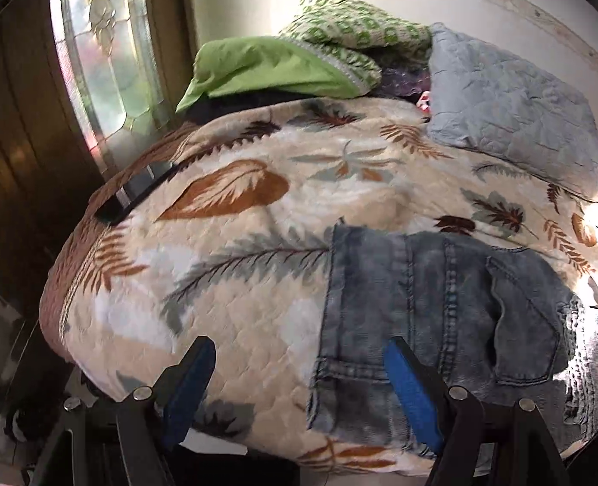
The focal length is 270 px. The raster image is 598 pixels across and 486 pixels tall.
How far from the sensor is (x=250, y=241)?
0.27 meters

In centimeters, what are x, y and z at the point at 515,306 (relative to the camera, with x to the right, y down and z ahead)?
(20.5, 5.3, 18.1)

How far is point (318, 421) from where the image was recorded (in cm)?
13.4

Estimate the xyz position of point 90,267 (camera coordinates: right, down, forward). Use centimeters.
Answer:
(-25.6, 2.3, 24.9)

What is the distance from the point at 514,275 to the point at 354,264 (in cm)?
17.8

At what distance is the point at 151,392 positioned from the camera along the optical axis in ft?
0.21

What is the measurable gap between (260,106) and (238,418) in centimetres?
48.7

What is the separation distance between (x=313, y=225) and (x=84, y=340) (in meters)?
0.29

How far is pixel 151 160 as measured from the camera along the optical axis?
39.6cm

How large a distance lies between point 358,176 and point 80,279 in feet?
1.28

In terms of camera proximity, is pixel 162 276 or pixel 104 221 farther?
pixel 104 221

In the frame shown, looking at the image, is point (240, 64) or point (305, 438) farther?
point (240, 64)

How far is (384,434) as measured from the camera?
0.409 feet

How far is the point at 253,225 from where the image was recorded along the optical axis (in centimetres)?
27.7

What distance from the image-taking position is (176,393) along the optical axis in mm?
67

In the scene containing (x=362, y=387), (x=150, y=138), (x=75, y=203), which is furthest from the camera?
(x=150, y=138)

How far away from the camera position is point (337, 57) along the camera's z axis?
1.631 ft

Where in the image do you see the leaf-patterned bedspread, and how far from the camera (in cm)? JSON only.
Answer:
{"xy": [235, 240], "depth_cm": 26.5}
